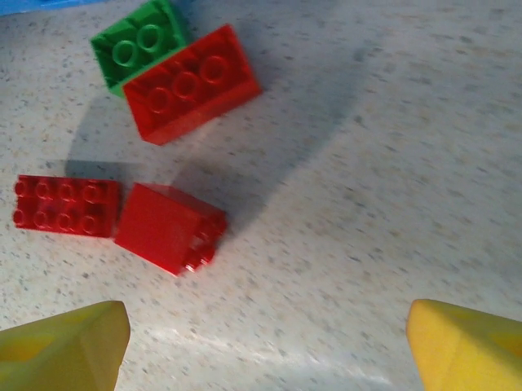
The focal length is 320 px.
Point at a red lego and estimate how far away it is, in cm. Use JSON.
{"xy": [207, 79], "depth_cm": 15.2}
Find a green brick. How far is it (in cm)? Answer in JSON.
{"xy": [152, 32], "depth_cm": 16.2}
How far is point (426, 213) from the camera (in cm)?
14.9
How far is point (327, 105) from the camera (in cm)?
16.0
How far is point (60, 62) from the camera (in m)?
0.20
